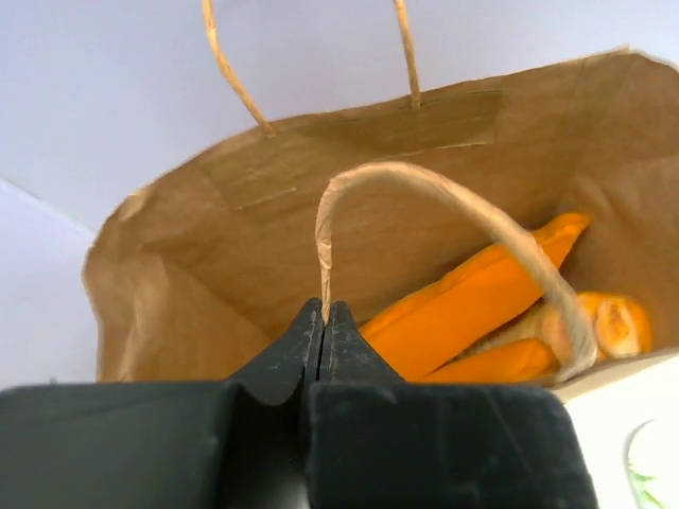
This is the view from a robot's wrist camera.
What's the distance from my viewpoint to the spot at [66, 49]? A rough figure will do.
That's 21 cm.
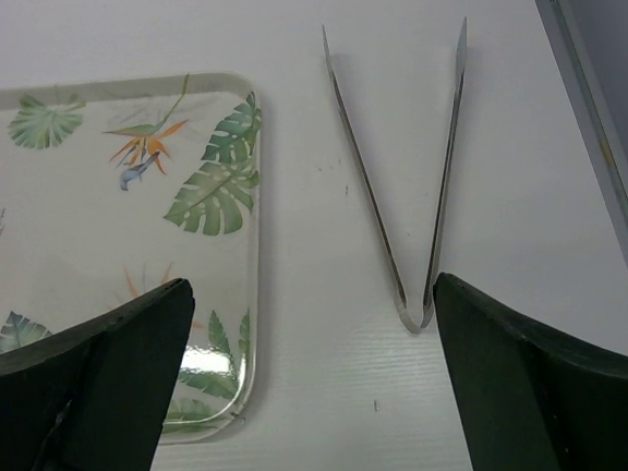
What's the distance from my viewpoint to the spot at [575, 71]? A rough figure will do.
That's 38 cm.
